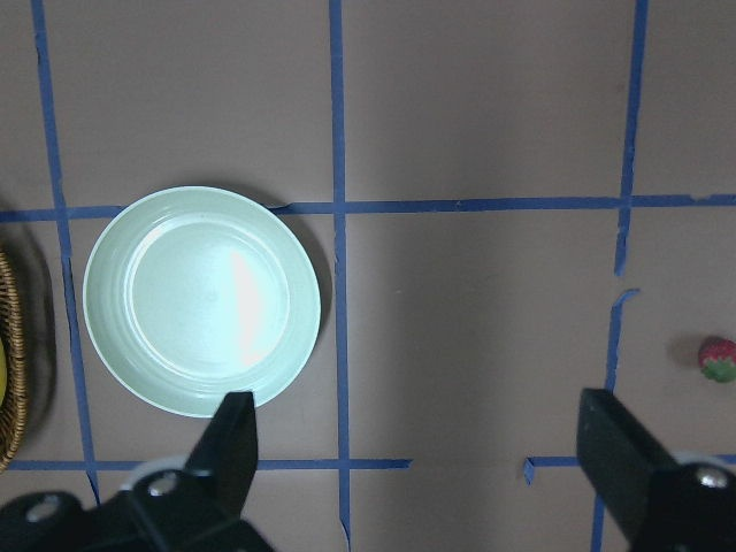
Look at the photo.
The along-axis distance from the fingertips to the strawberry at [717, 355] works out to 11.2 inches.
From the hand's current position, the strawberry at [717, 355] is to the right.
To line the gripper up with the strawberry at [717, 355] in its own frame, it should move 10.5 inches to the right and 3.5 inches down.
